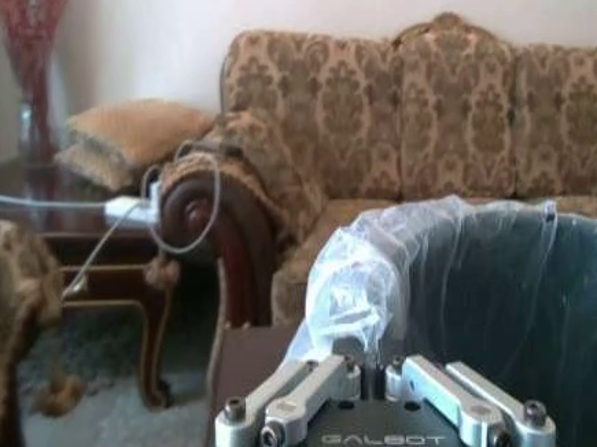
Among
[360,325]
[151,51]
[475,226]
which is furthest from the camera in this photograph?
[151,51]

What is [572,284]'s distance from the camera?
0.253m

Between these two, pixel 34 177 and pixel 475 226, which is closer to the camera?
pixel 475 226

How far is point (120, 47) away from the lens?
2136 mm

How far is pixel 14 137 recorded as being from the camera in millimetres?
2216

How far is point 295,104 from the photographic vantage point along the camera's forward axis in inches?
73.74

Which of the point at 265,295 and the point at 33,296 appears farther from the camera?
the point at 265,295

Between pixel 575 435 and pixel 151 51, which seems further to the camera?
pixel 151 51

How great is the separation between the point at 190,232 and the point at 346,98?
85.7 cm

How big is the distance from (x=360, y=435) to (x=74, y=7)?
2349mm

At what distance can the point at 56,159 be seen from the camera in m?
1.935

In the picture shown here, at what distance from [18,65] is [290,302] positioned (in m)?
1.419

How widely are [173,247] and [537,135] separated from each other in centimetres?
159.5

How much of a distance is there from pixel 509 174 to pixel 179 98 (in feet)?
5.178

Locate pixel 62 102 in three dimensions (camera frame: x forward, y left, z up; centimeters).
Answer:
(218.4, 109.4, 42.9)

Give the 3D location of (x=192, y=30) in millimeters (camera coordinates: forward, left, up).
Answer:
(2125, 490, 681)

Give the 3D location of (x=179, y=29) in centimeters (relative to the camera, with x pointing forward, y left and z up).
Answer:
(212.3, 55.3, 68.4)

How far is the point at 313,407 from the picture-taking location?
141mm

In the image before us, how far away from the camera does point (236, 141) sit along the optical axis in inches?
58.69

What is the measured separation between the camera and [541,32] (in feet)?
7.071

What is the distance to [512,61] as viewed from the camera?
193.2cm

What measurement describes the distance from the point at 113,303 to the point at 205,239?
382 millimetres

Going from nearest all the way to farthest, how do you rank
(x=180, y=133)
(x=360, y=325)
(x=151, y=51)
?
(x=360, y=325) → (x=180, y=133) → (x=151, y=51)
